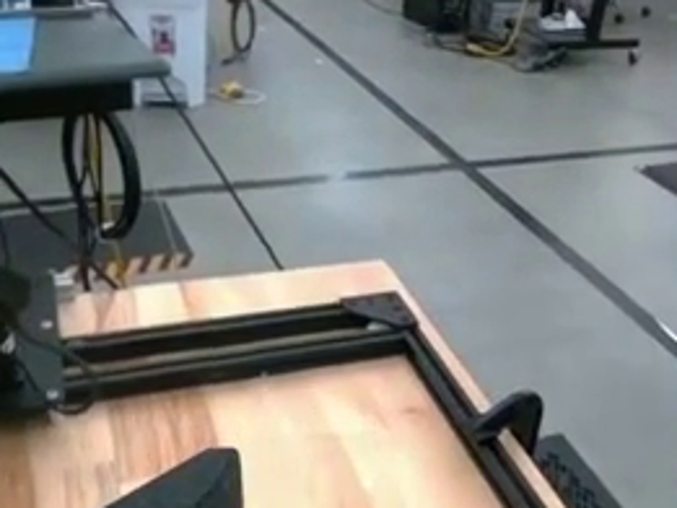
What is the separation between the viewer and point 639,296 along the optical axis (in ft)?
8.324

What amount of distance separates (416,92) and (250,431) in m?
3.676

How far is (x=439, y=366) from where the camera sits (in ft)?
2.415

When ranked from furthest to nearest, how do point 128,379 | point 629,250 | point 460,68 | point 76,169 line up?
point 460,68 → point 629,250 → point 76,169 → point 128,379

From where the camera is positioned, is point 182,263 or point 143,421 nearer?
point 143,421

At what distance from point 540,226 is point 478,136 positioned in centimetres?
88.4

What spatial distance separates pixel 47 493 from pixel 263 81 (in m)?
3.758

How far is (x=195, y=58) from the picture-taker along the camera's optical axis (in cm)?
361.3

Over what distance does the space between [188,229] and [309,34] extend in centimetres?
255.4

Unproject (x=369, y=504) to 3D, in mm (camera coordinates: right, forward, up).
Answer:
(23, 605, -186)

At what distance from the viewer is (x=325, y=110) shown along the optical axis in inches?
152.64

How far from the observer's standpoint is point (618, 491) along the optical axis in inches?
69.63

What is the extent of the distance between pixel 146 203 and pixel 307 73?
1.686 meters

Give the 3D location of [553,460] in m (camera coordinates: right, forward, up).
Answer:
(0.273, 1.027, -0.261)

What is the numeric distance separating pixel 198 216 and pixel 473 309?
3.351 ft

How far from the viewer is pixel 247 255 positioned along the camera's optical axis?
2.671 meters

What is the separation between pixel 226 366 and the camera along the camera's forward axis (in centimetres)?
72.9

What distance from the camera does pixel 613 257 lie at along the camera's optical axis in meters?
2.759

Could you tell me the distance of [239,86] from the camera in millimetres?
4112

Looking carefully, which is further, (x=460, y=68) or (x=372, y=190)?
(x=460, y=68)

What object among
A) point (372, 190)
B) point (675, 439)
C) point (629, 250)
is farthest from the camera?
point (372, 190)

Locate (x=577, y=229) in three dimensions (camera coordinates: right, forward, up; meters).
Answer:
(0.841, 2.923, 0.084)

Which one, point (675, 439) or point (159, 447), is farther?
point (675, 439)
